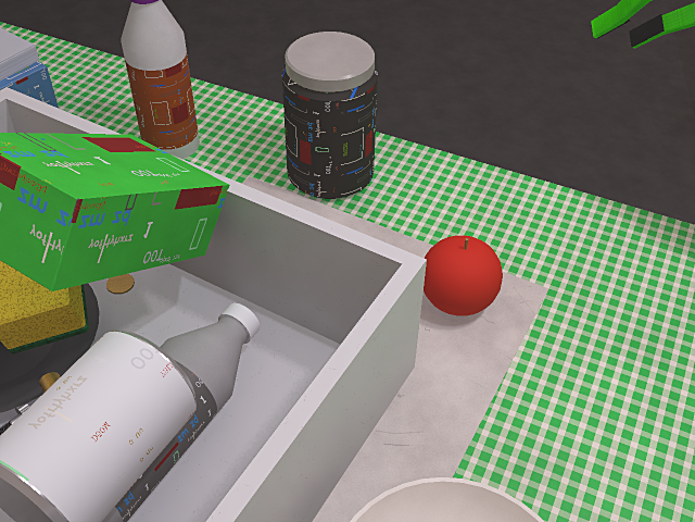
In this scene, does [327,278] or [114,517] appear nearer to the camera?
[114,517]

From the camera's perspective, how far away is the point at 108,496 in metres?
0.451

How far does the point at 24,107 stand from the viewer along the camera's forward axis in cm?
68.2

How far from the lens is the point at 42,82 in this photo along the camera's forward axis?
2.585 ft

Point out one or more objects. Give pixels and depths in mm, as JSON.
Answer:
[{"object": "coin", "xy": [119, 284], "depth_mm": 698}, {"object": "box", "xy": [99, 207], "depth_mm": 477}, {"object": "jar", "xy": [330, 113], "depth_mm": 709}]

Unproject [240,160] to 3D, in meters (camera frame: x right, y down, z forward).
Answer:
(-0.108, -0.101, 0.827)

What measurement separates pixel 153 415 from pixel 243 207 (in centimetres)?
19.3

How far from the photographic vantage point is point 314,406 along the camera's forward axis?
0.476 m

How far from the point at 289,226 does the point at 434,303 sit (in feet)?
0.476

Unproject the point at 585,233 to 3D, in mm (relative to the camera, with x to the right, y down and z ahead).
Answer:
(219, -25, 757)

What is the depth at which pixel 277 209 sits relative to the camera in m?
0.595

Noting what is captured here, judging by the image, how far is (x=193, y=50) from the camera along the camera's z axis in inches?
96.15

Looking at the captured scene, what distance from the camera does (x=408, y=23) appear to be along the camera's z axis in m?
2.567

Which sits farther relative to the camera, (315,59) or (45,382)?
(315,59)

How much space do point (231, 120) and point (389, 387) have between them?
39.6cm

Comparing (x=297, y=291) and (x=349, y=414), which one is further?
(x=297, y=291)

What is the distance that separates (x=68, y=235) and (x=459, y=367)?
32.2 cm

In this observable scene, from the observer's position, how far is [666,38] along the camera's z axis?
8.268 feet
